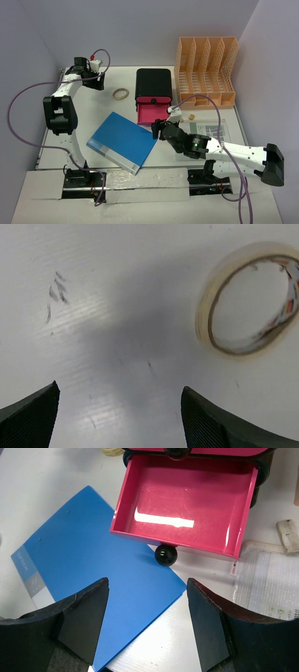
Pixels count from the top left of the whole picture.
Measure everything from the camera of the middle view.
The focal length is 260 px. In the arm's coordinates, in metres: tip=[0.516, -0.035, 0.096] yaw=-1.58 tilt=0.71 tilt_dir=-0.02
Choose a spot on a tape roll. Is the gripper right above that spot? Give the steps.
Tape roll: pixel (202, 318)
Going straight down, the gripper lands at: (121, 363)
Offset right in the picture ≈ 0.067 m
Offset up in the picture ≈ 0.042 m
Picture right, in the arm's axes = (cos(yaw), sin(yaw)) = (cos(-1.58), sin(-1.58)) = (-0.009, -1.000)
Picture up, in the arm's axes = (-sin(yaw), cos(yaw)) = (1.000, -0.009)
Move = offset right × picture right + offset up × picture up = 0.067 × (-0.009, -1.000) + 0.042 × (1.000, -0.009) = (0.041, -0.067) m
Goal = tip + move = (0.516, -0.035) + (0.041, -0.067) = (0.557, -0.102) m
Distance to move = √(0.041² + (-0.067)²) = 0.079 m
Lined up (within 0.02 m)? 0.079 ≥ 0.02, so no
